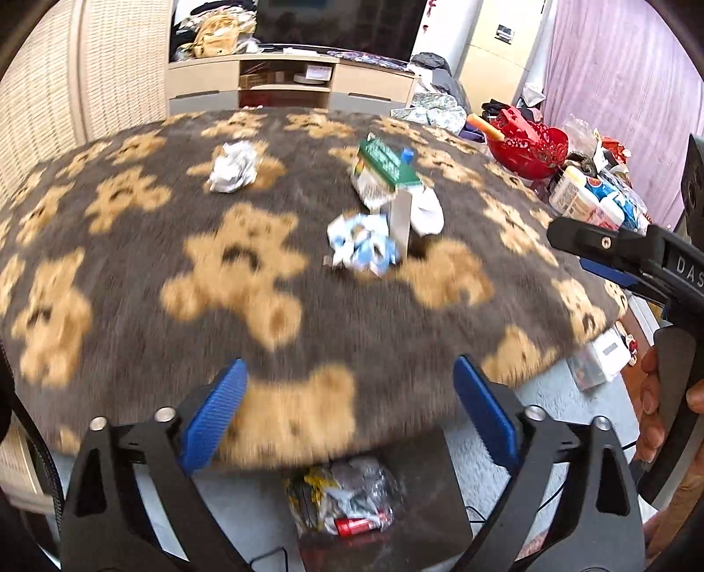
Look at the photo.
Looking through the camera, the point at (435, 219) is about 0.213m away.
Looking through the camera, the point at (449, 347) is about 0.169m away.
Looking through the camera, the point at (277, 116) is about 0.400m away.
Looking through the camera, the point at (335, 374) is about 0.144m away.
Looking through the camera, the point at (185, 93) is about 0.964m away.
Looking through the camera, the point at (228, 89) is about 1.049m away.
